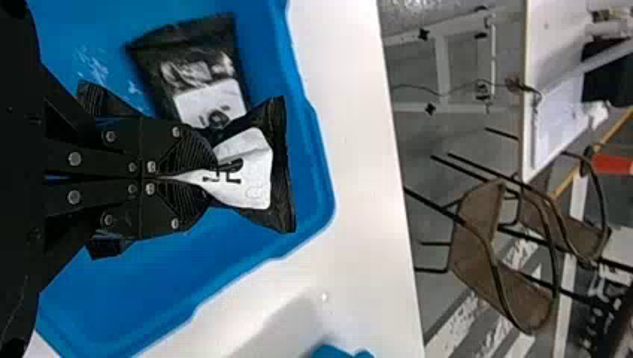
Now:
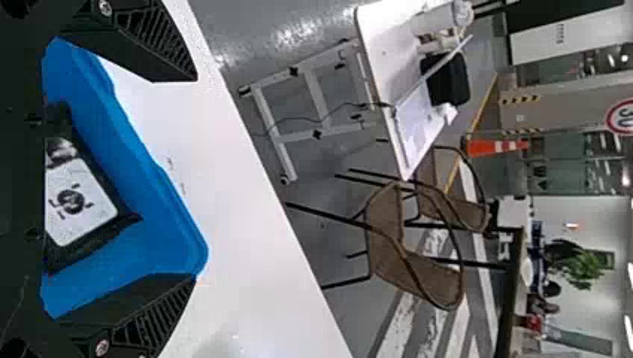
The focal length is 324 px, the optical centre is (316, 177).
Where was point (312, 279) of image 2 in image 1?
[409, 260]
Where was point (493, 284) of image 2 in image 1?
[572, 316]
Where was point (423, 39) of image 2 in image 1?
[597, 16]
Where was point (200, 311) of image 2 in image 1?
[302, 264]
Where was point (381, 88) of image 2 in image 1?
[530, 69]
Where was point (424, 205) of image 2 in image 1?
[526, 212]
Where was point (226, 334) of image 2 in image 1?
[318, 292]
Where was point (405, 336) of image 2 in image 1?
[458, 339]
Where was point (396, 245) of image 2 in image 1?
[488, 249]
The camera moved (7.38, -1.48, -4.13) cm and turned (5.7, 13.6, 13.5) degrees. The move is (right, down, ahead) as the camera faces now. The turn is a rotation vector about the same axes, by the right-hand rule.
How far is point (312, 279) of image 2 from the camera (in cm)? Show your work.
Same point in image 1: (409, 260)
Lens distortion: small
Corrected for the turn = (409, 260) rotated by (-5.7, -13.6, -13.5) degrees = (352, 276)
Disparity in x = 352 - 312 = 40 px
Pixels from centre = 352 - 316 = 36 px
Depth = (focal length × move right - pixels from centre × move ahead) / disparity = (324 × 7.38 - 36 × (-4.13)) / 40 = (2391.12 - (-148.68)) / 40 = 2539.8 / 40 = 63.5 cm
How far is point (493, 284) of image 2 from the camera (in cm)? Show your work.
Same point in image 1: (572, 316)
Lens distortion: small
Corrected for the turn = (572, 316) rotated by (-5.7, -13.6, -13.5) degrees = (496, 282)
Disparity in x = 496 - 493 = 3 px, too small to triangulate
Estimated depth ≈ 601.4 cm
